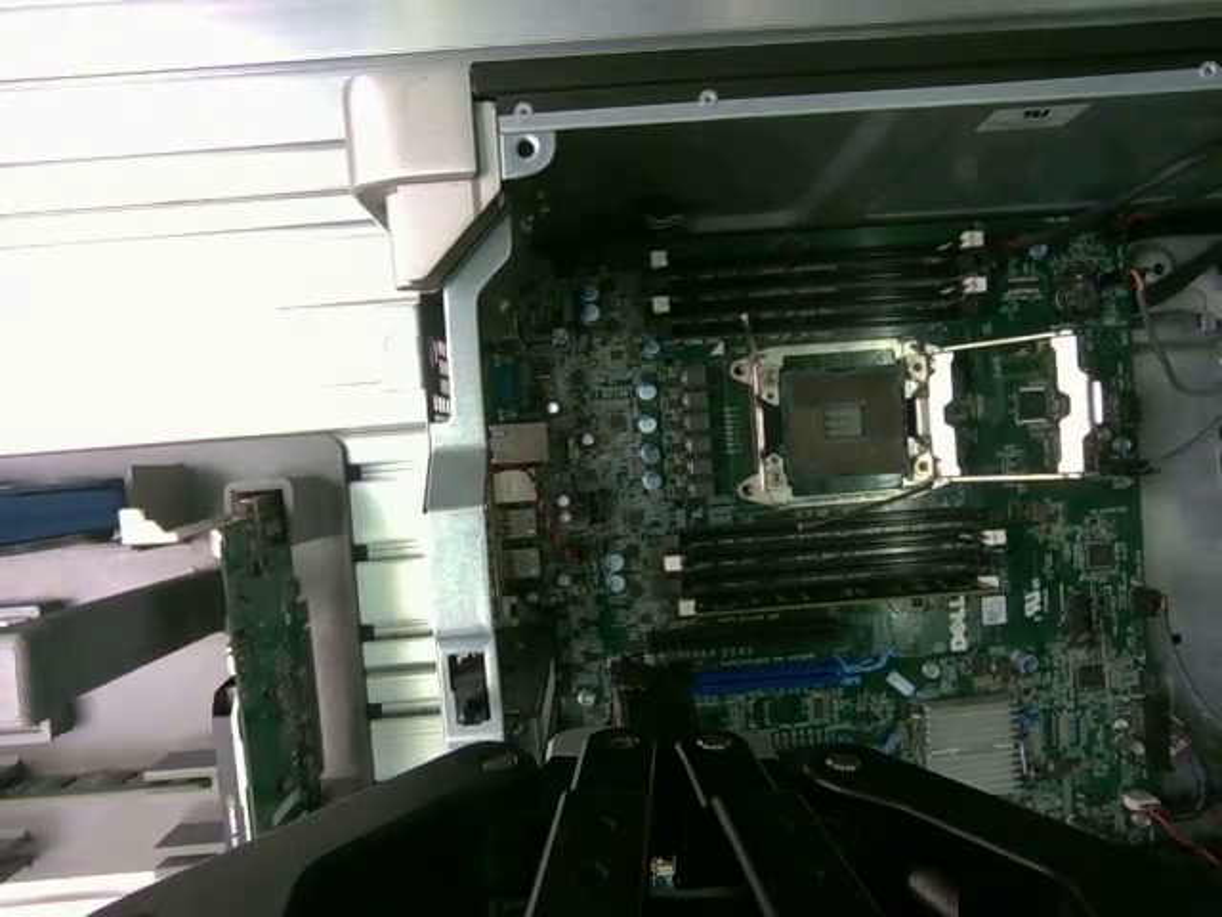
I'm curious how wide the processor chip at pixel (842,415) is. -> ~0.058 m
